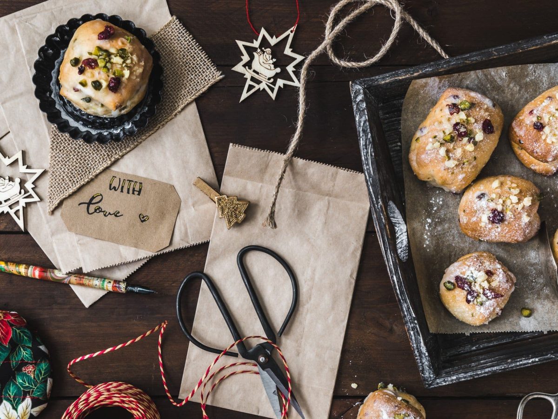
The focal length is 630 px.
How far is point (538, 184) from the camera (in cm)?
51.1
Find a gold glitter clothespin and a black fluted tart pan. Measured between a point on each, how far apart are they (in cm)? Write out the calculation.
Gold glitter clothespin: pixel (224, 204), depth ≈ 51.9 cm
Black fluted tart pan: pixel (78, 116), depth ≈ 51.4 cm
Gap in the image plane ≈ 13.8 cm
Depth gap = 51.9 − 51.4 = 0.5 cm
Total distance = √(gap in the image plane² + depth gap²) = √(13.8² + 0.5²) = 13.8 cm
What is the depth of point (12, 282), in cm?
53.4
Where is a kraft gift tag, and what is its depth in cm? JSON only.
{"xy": [123, 210], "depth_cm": 52.9}
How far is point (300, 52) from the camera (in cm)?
53.3
